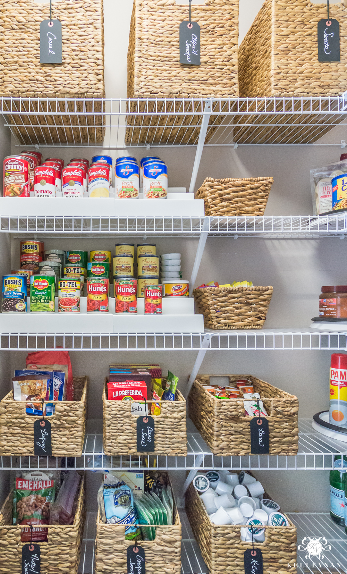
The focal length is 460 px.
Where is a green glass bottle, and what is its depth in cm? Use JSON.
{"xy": [338, 489], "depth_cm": 141.1}
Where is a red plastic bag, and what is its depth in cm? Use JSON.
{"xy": [53, 365], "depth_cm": 135.1}
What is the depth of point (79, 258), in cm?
136.4
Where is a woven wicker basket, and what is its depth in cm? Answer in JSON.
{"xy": [235, 423], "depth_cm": 123.3}
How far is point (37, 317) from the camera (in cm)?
126.2
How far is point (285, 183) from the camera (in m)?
1.586
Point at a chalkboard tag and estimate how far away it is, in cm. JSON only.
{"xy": [189, 43], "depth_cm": 124.7}
